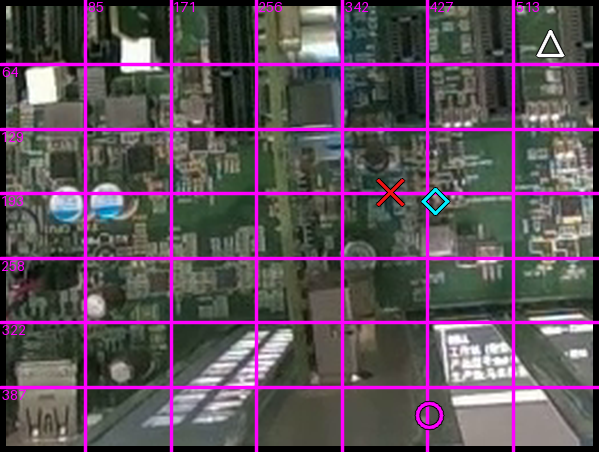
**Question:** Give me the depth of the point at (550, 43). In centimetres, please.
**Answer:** 20.4

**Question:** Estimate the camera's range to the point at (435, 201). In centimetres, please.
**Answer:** 20.8

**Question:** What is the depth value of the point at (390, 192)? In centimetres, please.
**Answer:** 21.0

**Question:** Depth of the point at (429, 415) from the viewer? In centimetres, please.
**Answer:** 11.6

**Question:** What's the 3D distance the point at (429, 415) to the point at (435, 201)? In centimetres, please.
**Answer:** 9.8

